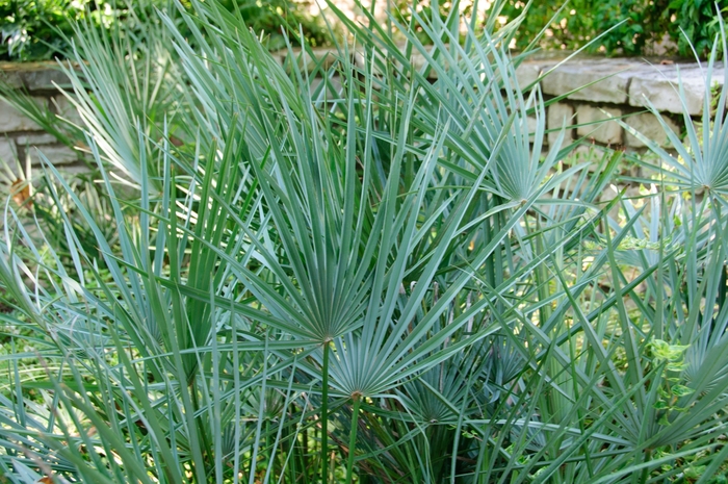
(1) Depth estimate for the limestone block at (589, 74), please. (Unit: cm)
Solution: 443 cm.
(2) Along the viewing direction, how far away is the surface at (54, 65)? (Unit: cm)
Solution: 529 cm.
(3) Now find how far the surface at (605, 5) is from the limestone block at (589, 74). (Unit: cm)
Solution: 40 cm.
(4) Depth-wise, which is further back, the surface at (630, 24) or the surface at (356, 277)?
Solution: The surface at (630, 24).
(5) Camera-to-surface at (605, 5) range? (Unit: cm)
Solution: 460 cm.
